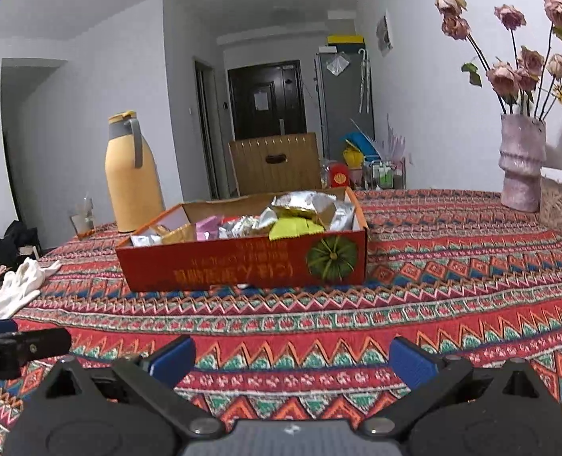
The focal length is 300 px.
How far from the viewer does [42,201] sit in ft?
9.91

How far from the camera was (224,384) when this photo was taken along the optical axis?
21.3 cm

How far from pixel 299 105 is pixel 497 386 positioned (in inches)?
198.77

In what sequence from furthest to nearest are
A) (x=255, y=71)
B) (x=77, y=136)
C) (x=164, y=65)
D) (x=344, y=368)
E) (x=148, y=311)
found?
(x=255, y=71)
(x=77, y=136)
(x=164, y=65)
(x=148, y=311)
(x=344, y=368)

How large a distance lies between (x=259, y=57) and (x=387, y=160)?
10.404 ft

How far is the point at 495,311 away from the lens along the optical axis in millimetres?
244

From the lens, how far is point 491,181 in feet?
2.99

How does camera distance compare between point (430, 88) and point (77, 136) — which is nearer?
point (430, 88)

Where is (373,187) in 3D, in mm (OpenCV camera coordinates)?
(671, -307, 2090)

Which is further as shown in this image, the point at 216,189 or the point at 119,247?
the point at 216,189

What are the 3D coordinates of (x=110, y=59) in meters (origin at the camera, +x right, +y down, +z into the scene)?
(-1.833, -1.898, 2.452)

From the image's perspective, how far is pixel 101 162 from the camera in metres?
2.85

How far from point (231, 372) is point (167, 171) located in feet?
9.67

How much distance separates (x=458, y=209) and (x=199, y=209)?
55.8 cm

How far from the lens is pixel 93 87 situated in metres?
2.56

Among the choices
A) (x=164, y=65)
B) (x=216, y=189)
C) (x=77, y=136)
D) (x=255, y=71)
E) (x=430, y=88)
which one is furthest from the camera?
(x=255, y=71)

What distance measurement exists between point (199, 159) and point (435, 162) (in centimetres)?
273.9

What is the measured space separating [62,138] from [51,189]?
0.69 metres

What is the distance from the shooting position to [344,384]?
7.85 inches

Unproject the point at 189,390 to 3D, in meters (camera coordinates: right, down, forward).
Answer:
(-0.077, 0.130, 0.208)

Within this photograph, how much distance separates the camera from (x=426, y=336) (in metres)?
0.23

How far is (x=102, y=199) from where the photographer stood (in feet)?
9.79

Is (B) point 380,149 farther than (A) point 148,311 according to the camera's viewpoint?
Yes
